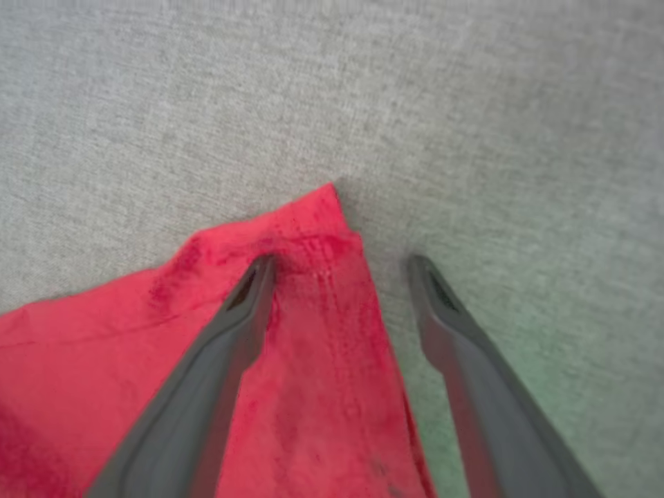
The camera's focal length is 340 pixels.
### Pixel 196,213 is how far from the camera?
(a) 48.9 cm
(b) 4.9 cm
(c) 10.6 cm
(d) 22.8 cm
c

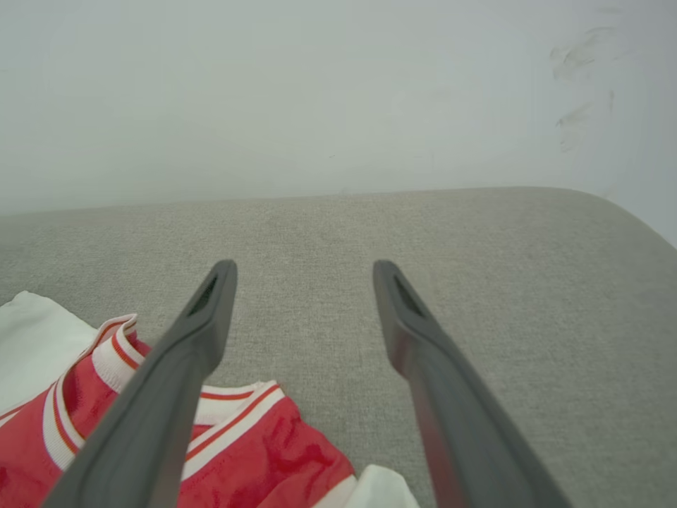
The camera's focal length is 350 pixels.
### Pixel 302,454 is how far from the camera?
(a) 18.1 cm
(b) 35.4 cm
a

